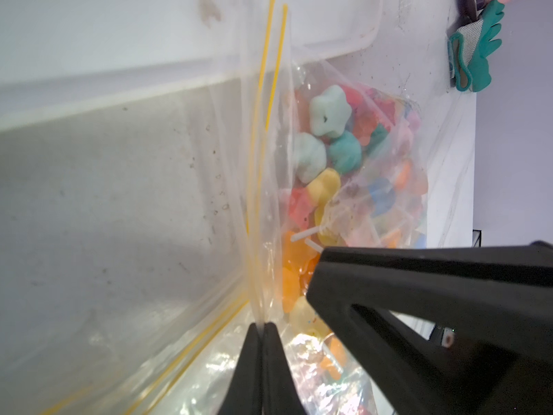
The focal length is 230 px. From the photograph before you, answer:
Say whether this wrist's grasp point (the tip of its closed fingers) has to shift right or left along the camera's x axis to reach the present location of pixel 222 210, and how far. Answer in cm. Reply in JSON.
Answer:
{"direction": "left", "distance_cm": 1.8}

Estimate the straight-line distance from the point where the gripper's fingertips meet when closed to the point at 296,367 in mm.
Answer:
55

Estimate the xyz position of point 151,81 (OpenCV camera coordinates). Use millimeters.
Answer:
(-40, -37, 71)

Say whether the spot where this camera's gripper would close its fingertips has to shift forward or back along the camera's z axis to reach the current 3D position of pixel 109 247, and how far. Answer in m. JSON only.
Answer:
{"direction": "back", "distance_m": 0.025}

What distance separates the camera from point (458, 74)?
31.5 centimetres

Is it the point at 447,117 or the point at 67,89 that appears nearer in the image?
the point at 67,89

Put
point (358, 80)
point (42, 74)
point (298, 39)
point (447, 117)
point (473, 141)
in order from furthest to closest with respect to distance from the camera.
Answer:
point (473, 141), point (447, 117), point (358, 80), point (298, 39), point (42, 74)

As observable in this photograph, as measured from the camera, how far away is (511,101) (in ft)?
1.49

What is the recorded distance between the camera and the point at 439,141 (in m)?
0.31

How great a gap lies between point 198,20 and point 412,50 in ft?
0.75

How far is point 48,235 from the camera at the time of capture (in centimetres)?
6.0

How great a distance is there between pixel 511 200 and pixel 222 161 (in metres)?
0.65

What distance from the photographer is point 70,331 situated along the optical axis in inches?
2.59

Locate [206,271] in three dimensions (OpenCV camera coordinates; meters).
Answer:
(-0.029, 0.025, 0.095)

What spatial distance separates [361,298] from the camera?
0.273 ft

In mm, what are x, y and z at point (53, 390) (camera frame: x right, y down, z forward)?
(-64, 49, 64)

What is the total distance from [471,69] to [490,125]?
0.20m

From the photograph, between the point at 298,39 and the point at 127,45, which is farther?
the point at 298,39

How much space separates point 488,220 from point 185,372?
0.67 metres

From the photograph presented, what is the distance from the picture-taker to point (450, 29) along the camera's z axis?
1.007 feet

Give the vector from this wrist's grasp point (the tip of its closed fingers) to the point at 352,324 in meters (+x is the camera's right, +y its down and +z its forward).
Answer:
(0.033, -0.009, -0.008)

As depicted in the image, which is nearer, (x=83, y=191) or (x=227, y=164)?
(x=83, y=191)

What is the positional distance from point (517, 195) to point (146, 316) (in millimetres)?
674

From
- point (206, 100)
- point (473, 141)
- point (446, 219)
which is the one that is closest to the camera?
point (206, 100)

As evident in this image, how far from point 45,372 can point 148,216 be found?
4.8 centimetres

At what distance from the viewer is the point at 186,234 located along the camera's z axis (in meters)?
0.09

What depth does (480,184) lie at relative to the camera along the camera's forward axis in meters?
0.52
